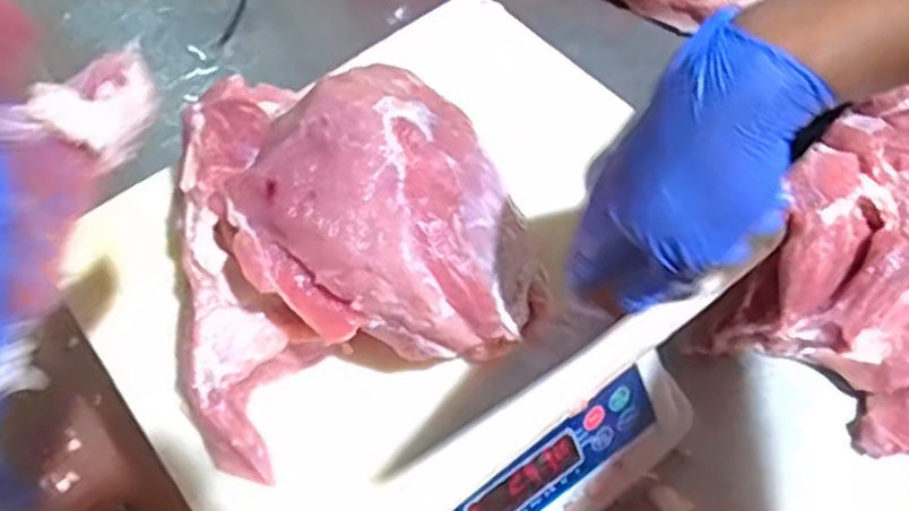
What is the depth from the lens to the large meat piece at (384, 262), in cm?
46.4
